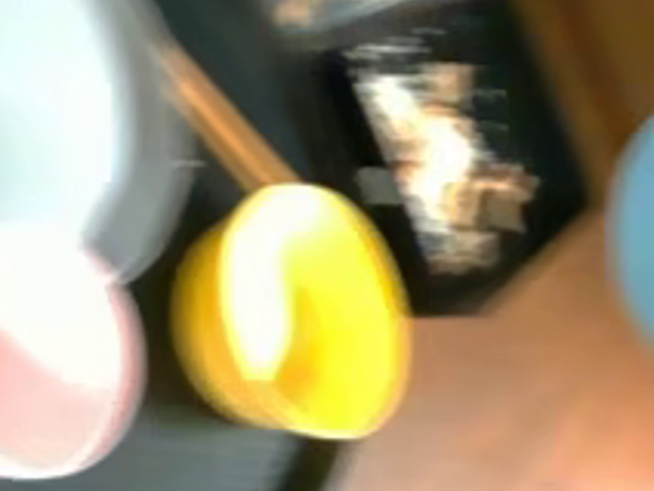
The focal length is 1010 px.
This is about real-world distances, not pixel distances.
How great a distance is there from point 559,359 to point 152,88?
0.416m

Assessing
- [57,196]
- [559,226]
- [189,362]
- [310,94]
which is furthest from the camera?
[559,226]

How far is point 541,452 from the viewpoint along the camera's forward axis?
70.7cm

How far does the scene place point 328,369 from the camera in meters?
0.522

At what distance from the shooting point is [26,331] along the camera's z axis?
0.330 metres

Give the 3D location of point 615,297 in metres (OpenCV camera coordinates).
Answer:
(0.241, 0.042, 0.873)

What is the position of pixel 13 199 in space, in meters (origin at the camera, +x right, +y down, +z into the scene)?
(-0.131, -0.020, 0.411)

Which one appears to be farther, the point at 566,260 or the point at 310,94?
the point at 566,260

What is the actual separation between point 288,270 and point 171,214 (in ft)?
0.314

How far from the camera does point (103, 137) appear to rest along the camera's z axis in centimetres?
45.7

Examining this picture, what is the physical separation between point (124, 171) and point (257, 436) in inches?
5.60

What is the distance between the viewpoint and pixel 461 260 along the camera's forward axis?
2.207 feet

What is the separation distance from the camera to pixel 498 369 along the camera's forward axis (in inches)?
27.18

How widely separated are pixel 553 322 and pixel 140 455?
1.368 ft

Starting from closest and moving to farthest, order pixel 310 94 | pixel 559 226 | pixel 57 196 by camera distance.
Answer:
1. pixel 57 196
2. pixel 310 94
3. pixel 559 226

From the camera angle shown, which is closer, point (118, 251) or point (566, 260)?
point (118, 251)

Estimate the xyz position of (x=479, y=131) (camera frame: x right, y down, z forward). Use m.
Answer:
(0.111, -0.085, 0.744)

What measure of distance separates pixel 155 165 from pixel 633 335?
551 millimetres

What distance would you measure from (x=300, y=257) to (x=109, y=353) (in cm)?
20.6

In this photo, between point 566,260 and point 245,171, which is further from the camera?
point 566,260

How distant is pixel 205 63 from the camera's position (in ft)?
1.731

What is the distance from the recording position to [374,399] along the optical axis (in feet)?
1.626

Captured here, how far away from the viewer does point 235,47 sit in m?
0.549
